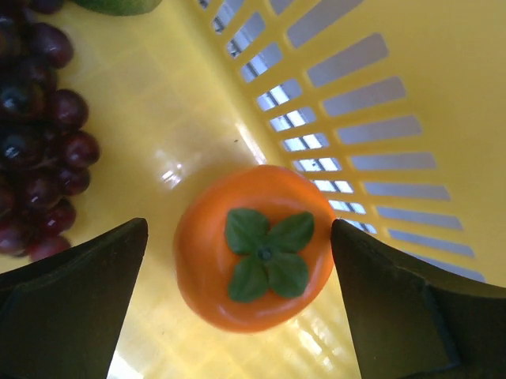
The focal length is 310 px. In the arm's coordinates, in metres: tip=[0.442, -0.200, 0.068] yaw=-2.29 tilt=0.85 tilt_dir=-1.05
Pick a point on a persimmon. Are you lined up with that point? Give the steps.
Persimmon: pixel (254, 254)
Where the gripper would land if lowered vertically: (237, 227)
Error right in the image ≈ 0.002 m
Error up in the image ≈ -0.008 m
Image right, in the arm's axes = (cos(yaw), sin(yaw)) = (cos(-2.29), sin(-2.29)) = (-0.659, -0.752)
Image up, in the arm's axes = (-sin(yaw), cos(yaw)) = (0.752, -0.659)
Move = error right × image right + error up × image up = 0.002 × (-0.659, -0.752) + (-0.008) × (0.752, -0.659) = (-0.007, 0.004) m
Goal = tip + move = (0.442, -0.200) + (-0.007, 0.004) = (0.435, -0.196) m
Length of the move = √((-0.007)² + 0.004²) = 0.008 m
Lined up (within 0.02 m)? 0.008 < 0.02, so yes
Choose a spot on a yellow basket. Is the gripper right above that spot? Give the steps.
Yellow basket: pixel (373, 96)
Where the gripper would land if lowered vertically: (237, 227)
Error right in the image ≈ 0.037 m
Error up in the image ≈ 0.056 m
Image right, in the arm's axes = (cos(yaw), sin(yaw)) = (cos(-2.29), sin(-2.29)) = (-0.659, -0.752)
Image up, in the arm's axes = (-sin(yaw), cos(yaw)) = (0.752, -0.659)
Move = error right × image right + error up × image up = 0.037 × (-0.659, -0.752) + 0.056 × (0.752, -0.659) = (0.018, -0.065) m
Goal = tip + move = (0.442, -0.200) + (0.018, -0.065) = (0.460, -0.265) m
Length of the move = √(0.018² + (-0.065)²) = 0.067 m
Lined up (within 0.02 m)? 0.067 ≥ 0.02, so no
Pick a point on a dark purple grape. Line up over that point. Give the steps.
Dark purple grape: pixel (48, 41)
Where the gripper would land if lowered vertically: (237, 227)
Error right in the image ≈ -0.081 m
Error up in the image ≈ 0.085 m
Image right, in the arm's axes = (cos(yaw), sin(yaw)) = (cos(-2.29), sin(-2.29)) = (-0.659, -0.752)
Image up, in the arm's axes = (-sin(yaw), cos(yaw)) = (0.752, -0.659)
Move = error right × image right + error up × image up = -0.081 × (-0.659, -0.752) + 0.085 × (0.752, -0.659) = (0.117, 0.005) m
Goal = tip + move = (0.442, -0.200) + (0.117, 0.005) = (0.559, -0.195) m
Length of the move = √(0.117² + 0.005²) = 0.117 m
Lined up before moving (within 0.02 m)? 0.117 ≥ 0.02, so no
